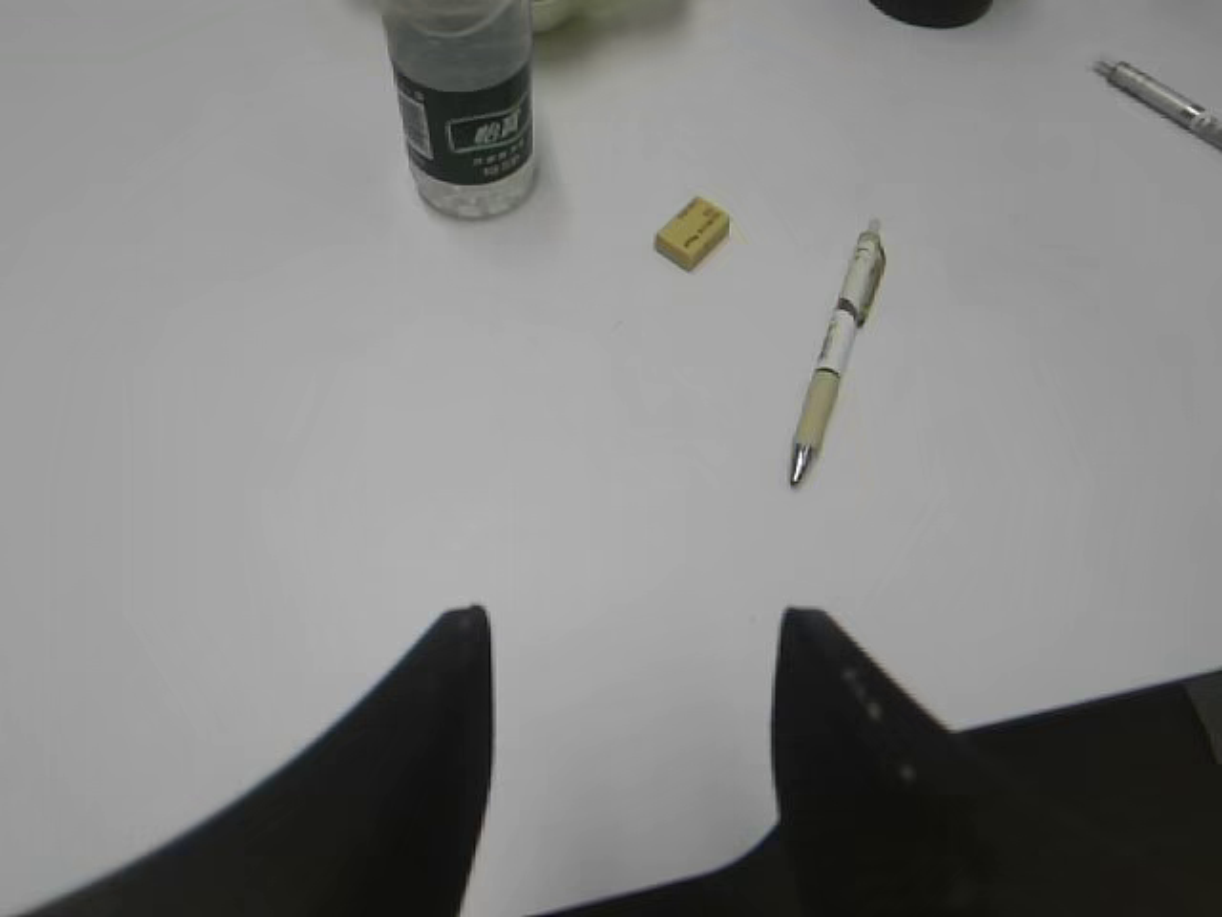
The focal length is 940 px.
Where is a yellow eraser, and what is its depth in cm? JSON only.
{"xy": [692, 230], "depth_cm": 43.2}
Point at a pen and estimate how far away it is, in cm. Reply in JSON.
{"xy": [839, 352], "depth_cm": 40.3}
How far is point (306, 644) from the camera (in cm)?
34.0
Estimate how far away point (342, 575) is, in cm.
35.4
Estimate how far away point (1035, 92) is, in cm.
50.3
